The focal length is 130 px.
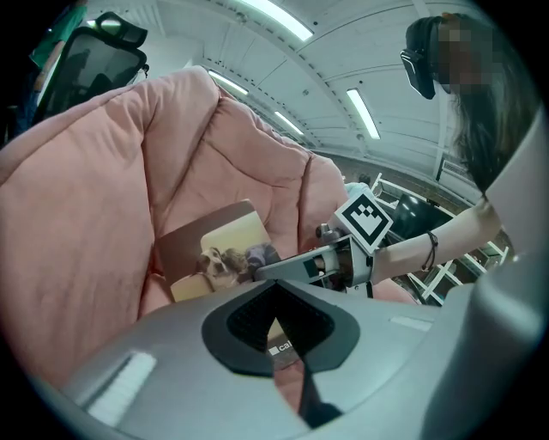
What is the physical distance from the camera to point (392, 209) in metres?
1.952

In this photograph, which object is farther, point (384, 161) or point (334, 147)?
point (334, 147)

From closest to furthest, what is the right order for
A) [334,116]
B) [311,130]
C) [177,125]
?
[177,125], [334,116], [311,130]

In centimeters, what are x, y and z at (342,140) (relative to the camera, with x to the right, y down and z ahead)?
(216.8, -240.8, 339.7)

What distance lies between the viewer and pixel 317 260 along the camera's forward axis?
0.147m

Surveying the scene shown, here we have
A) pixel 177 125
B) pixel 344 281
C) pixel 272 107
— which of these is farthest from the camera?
pixel 272 107

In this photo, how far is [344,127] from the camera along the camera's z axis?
2778 mm

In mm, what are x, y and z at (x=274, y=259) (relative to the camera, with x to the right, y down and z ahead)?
(1, 55, 168)

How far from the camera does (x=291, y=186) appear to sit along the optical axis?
1.381 feet

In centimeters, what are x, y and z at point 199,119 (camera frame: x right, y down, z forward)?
(-15.7, -20.9, 21.4)

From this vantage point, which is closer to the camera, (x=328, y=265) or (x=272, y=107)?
(x=328, y=265)

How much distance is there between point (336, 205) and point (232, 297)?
403 millimetres

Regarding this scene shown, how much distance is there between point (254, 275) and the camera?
0.508 feet

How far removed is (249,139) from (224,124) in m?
0.076

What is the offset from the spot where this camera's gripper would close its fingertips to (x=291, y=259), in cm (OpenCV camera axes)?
(1.3, -0.5, 3.6)

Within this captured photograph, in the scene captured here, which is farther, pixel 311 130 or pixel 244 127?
pixel 311 130

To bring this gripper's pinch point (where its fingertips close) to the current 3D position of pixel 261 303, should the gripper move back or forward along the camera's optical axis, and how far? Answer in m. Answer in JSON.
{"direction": "back", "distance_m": 0.026}

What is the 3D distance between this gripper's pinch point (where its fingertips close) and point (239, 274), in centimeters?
7.2

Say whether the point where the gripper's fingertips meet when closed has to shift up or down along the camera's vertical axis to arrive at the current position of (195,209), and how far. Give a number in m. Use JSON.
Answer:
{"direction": "up", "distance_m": 0.071}

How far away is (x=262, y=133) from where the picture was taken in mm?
326

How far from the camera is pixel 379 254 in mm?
149

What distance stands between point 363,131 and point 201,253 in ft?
12.936

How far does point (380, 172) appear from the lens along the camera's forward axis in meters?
2.769

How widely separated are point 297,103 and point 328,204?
12.985 feet

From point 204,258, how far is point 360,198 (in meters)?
0.218

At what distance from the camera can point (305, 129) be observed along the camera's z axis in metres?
3.894

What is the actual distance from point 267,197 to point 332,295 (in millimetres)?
326
